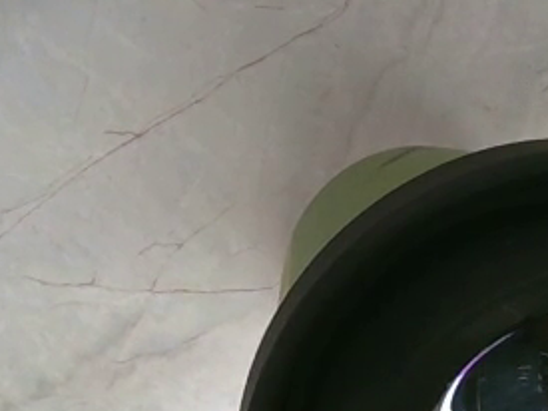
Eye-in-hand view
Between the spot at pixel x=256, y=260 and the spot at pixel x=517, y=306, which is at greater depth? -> The spot at pixel x=256, y=260 is the more distant one.
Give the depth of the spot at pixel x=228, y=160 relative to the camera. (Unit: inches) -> Somewhere near 7.8 inches.
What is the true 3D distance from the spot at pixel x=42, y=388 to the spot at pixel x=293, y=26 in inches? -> About 4.4 inches, straight-line.
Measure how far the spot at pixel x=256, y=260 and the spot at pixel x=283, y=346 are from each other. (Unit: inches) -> The distance is about 4.4 inches.
